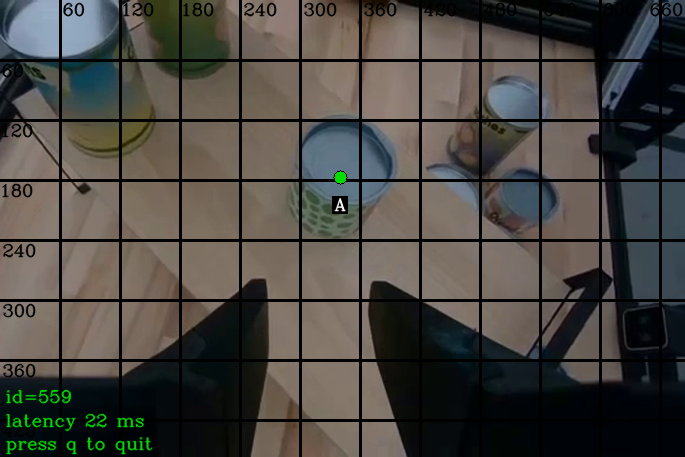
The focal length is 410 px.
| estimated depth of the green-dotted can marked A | 25.5 cm. |
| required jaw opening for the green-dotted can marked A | 5.9 cm. |
